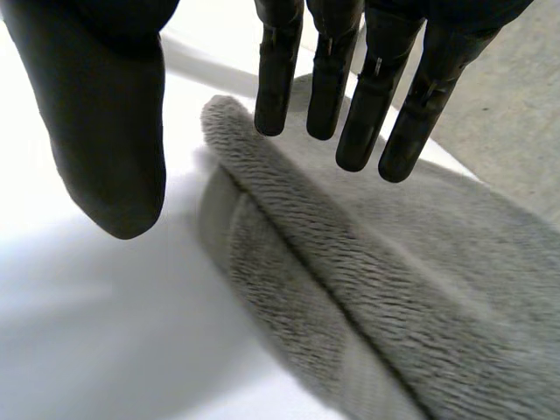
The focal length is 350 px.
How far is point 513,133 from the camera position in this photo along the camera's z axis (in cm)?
60.3

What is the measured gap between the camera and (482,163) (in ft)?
2.101

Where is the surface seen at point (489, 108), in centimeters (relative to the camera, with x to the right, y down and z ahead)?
(39.3, -18.3, 63.1)

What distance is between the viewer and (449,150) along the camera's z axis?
68.5 centimetres

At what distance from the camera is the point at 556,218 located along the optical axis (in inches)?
22.09

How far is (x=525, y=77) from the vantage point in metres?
0.590

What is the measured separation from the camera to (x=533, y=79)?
0.581 m

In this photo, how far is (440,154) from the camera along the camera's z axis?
661 millimetres

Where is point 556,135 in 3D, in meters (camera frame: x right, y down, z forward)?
(0.458, -0.118, 0.560)

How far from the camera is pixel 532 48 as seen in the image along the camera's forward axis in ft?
1.909
